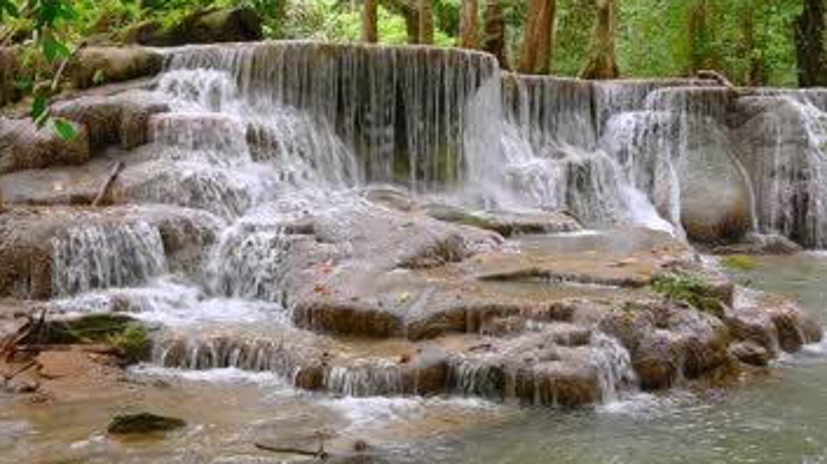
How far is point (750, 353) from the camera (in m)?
7.885
